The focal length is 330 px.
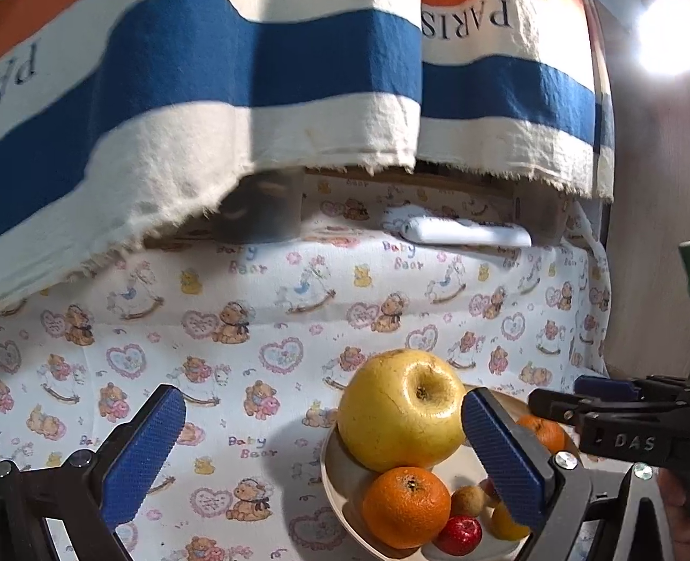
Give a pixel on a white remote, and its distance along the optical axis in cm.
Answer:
(467, 230), 28.7 cm

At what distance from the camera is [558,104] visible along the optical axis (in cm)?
22.2

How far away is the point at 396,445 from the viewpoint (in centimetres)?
17.2

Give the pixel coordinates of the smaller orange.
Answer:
[405,507]

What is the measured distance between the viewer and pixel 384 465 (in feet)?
0.58

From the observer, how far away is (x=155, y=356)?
22.5 centimetres

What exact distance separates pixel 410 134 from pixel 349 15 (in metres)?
0.09

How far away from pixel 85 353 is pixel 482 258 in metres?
0.37

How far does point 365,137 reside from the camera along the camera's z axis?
0.602 ft

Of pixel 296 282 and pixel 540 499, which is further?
pixel 296 282

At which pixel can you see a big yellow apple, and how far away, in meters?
(400, 409), 0.178 meters

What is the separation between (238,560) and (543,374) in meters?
0.38

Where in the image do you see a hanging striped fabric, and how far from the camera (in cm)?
(215,68), 11.7 cm

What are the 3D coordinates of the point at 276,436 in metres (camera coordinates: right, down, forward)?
(-0.053, 0.124, 0.238)

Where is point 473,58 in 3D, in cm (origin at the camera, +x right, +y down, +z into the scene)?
(13.3, -22.2, 25.7)

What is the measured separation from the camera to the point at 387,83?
176 millimetres

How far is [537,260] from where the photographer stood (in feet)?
1.11

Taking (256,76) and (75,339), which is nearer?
(256,76)

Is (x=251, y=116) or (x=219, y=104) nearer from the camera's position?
(x=219, y=104)

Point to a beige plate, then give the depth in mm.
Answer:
(338,475), 184 mm

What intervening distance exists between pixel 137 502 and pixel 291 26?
252mm

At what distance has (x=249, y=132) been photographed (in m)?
0.18
